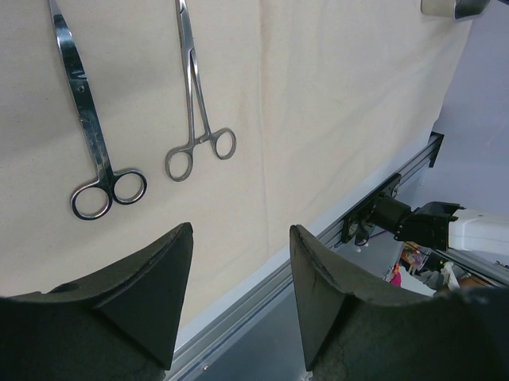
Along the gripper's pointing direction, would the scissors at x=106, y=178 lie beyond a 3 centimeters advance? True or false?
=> true
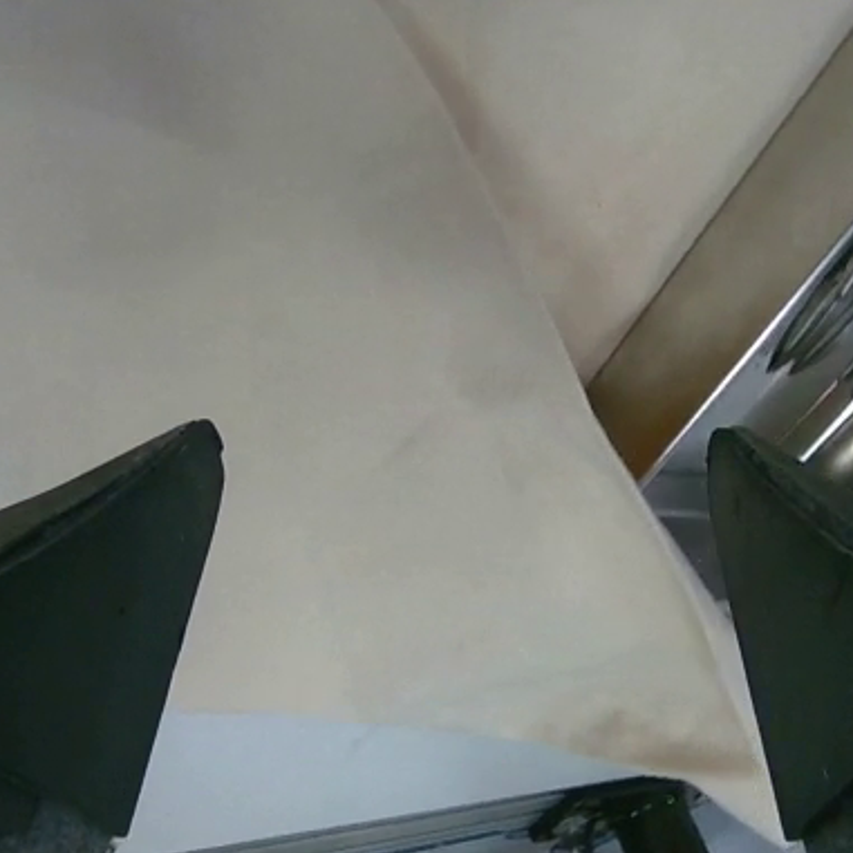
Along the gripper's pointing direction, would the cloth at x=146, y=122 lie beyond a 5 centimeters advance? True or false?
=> true
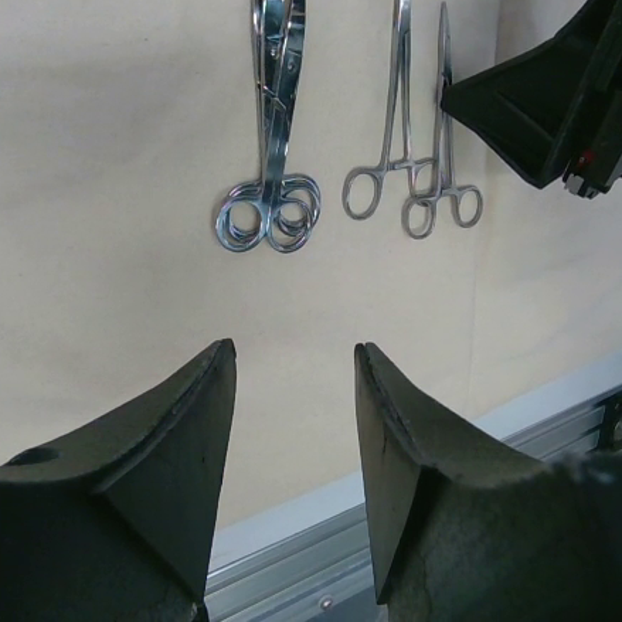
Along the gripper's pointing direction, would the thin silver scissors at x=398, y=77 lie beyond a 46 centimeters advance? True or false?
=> false
